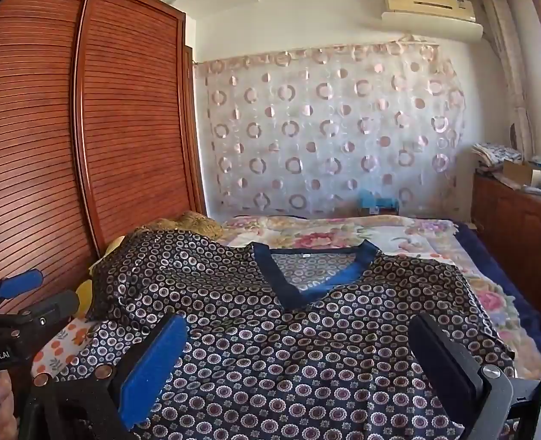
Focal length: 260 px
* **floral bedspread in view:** Yes.
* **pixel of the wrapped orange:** Not in the image.
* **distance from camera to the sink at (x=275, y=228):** No sink in view.
